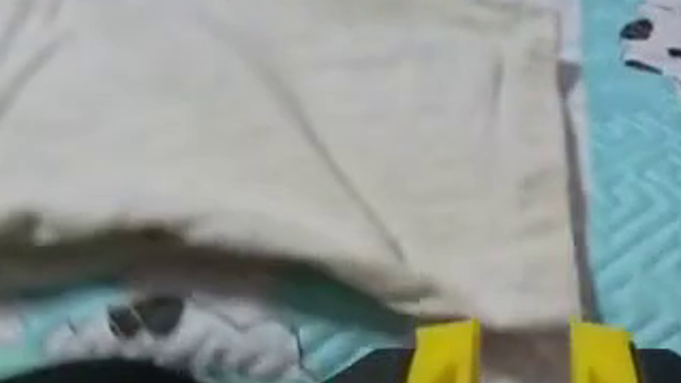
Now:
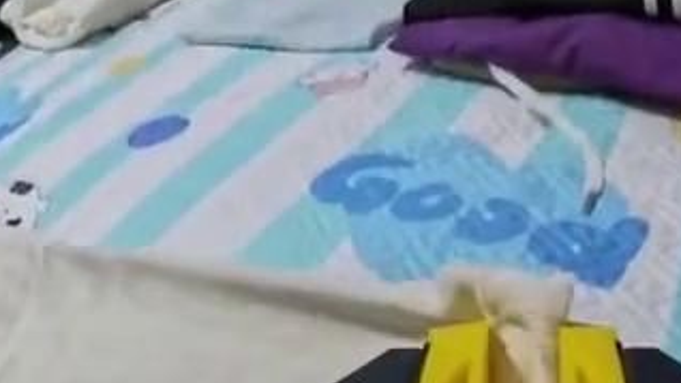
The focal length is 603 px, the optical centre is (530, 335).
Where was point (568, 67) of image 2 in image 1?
out of view
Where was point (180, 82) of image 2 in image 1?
out of view
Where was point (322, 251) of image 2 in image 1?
out of view
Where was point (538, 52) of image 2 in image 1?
out of view
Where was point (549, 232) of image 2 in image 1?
out of view
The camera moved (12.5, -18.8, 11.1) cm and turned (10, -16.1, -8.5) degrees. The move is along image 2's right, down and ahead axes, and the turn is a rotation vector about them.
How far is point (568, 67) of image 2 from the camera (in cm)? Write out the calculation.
Same point in image 1: out of view, so can't triangulate
Estimated depth ≈ 50.7 cm
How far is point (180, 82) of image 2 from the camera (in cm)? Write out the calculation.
Same point in image 1: out of view, so can't triangulate
Estimated depth ≈ 57.8 cm
